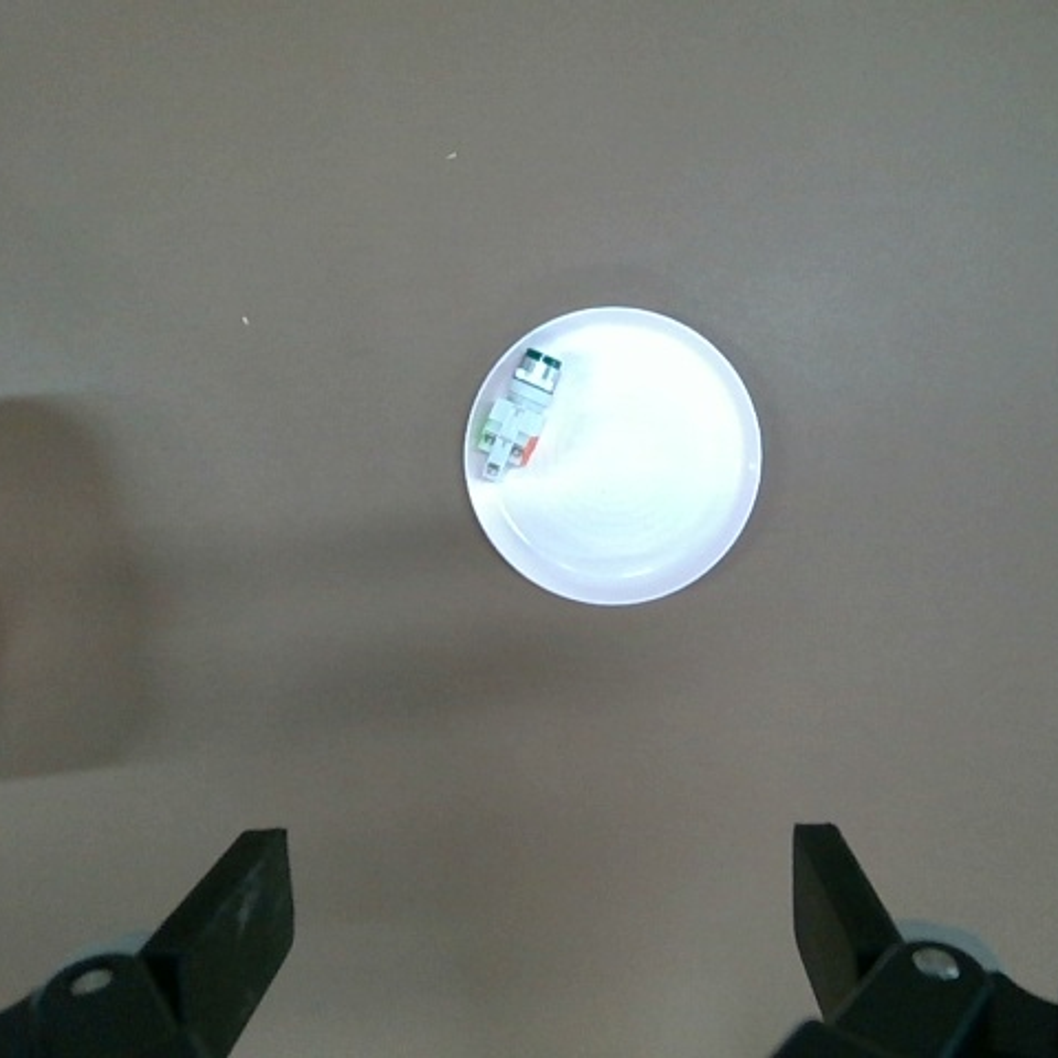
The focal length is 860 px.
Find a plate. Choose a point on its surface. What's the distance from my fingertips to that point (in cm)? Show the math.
Where the fingertips would meet: pixel (541, 842), depth ≈ 16.4 cm
Plate: pixel (633, 494), depth ≈ 54.6 cm
Ahead = object depth − fingertip depth = 54.6 − 16.4 = 38.2 cm
Right of the fingertips ≈ 3.4 cm
Down from the fingertips ≈ -8.4 cm
Distance = √(ahead² + right² + down²) = √(38.2² + 3.4² + (-8.4)²) = 39.3 cm
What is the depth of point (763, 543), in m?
0.550
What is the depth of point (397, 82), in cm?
51.8
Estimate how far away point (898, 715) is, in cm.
56.3
